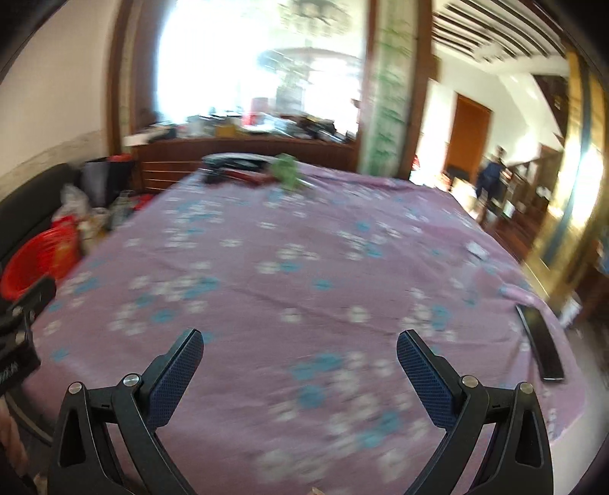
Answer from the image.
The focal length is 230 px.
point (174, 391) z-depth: 6.9cm
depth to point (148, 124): 101.6cm
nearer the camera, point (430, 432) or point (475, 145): point (430, 432)
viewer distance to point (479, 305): 27.8cm
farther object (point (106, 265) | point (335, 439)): point (106, 265)
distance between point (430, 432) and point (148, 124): 168.8cm
